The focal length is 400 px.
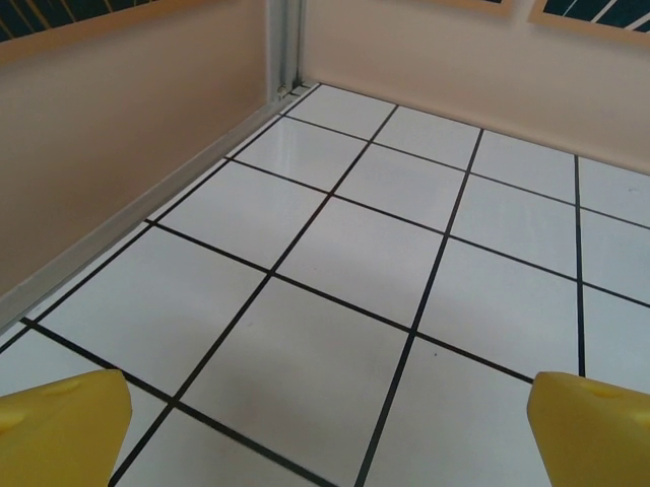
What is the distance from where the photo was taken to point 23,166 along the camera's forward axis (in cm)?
26.7

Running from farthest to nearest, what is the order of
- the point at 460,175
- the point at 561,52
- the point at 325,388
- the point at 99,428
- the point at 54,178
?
the point at 561,52 > the point at 460,175 > the point at 54,178 > the point at 325,388 > the point at 99,428

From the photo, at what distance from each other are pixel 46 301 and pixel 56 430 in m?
0.20

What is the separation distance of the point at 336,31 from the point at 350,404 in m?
0.45

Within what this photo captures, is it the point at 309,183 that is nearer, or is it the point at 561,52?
the point at 309,183

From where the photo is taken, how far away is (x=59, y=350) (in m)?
0.22

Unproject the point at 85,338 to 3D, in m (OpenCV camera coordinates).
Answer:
(-0.134, 0.052, 0.225)

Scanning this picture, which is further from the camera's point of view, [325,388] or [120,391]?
[325,388]

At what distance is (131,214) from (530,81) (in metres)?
0.43

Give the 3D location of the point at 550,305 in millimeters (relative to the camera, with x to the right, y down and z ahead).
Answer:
(155, 41, 272)

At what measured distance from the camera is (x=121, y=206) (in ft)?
1.10

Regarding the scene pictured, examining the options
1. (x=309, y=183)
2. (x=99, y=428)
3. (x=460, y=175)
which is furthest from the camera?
(x=460, y=175)

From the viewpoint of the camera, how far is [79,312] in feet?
0.78

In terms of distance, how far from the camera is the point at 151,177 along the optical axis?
36.4 centimetres

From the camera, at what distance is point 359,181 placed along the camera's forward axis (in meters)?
0.36

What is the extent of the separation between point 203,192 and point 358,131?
180mm

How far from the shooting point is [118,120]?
0.32 meters

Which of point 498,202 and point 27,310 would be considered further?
point 498,202

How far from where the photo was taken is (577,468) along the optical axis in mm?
78

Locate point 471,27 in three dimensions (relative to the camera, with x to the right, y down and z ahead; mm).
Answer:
(162, -238, 434)

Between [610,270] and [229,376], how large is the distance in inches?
11.30

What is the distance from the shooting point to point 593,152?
18.03 inches
